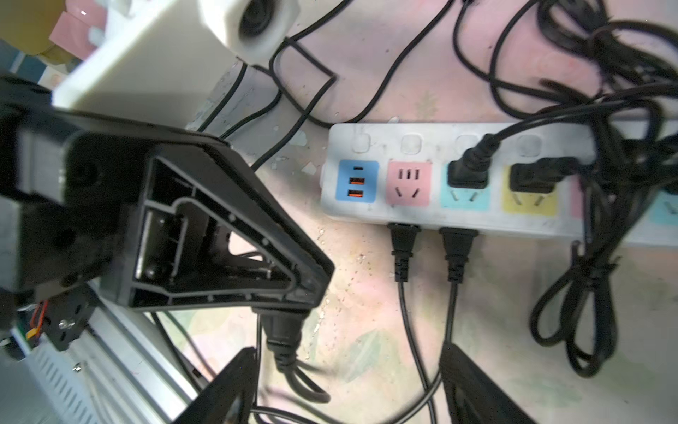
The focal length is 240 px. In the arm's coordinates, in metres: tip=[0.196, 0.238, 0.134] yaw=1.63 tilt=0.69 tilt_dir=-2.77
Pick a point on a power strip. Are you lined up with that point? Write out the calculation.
Power strip: at (385, 168)
Spot straight below the gripper: (376, 307)
Offset right in the image ~ 0.012 m
Offset up in the image ~ 0.107 m
Image right, in the arm's axes = (cos(yaw), sin(yaw)) = (cos(1.63), sin(1.63)) = (-0.059, 0.998)
Image up, in the arm's axes = (-sin(yaw), cos(yaw)) = (-0.998, -0.059)
Move = offset right * image right + offset up * image up = 0.012 * (-0.059, 0.998) + 0.107 * (-0.998, -0.059) = (-0.107, 0.006) m
New position = tip + move = (0.196, 0.238) + (-0.107, 0.006) = (0.089, 0.244) m
Length of the move = sqrt((-0.107)**2 + 0.006**2) = 0.107 m
Lined up (within 0.02 m)? 0.107 >= 0.02, so no
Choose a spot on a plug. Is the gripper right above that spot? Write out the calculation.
Plug: at (535, 177)
Spot straight below the gripper: (376, 307)
Offset right in the image ~ 0.110 m
Offset up in the image ~ 0.088 m
Image right, in the arm's axes = (cos(yaw), sin(yaw)) = (cos(1.63), sin(1.63)) = (-0.059, 0.998)
Image up, in the arm's axes = (-sin(yaw), cos(yaw)) = (-0.998, -0.059)
Move = offset right * image right + offset up * image up = 0.110 * (-0.059, 0.998) + 0.088 * (-0.998, -0.059) = (-0.094, 0.105) m
New position = tip + move = (0.196, 0.238) + (-0.094, 0.105) = (0.102, 0.343) m
Length of the move = sqrt((-0.094)**2 + 0.105**2) = 0.141 m
Lined up (within 0.02 m)? 0.141 >= 0.02, so no
